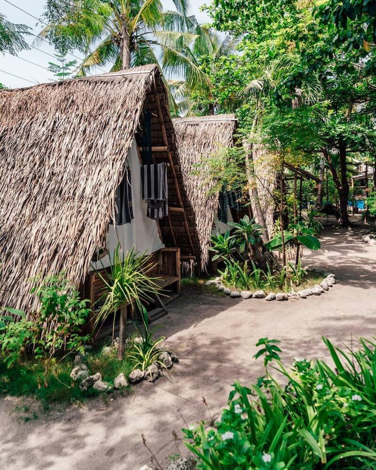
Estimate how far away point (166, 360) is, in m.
3.869
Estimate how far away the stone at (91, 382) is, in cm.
341.6
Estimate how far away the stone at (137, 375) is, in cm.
357.2
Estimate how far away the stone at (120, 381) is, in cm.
347.1
